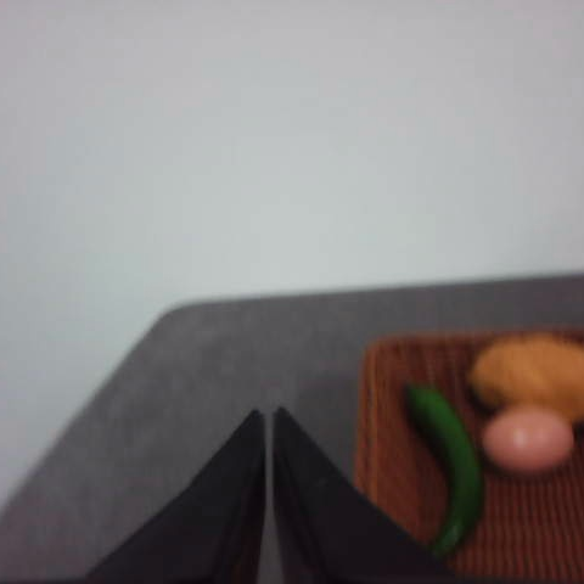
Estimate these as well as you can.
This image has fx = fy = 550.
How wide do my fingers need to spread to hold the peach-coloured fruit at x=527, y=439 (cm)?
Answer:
Best guess: 3.9 centimetres.
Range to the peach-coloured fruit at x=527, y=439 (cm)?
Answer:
The peach-coloured fruit at x=527, y=439 sits about 35.4 centimetres away.
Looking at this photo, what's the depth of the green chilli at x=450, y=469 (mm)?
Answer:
Estimated at 355 millimetres.
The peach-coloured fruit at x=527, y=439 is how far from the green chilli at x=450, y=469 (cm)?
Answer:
My estimate is 5.2 centimetres.
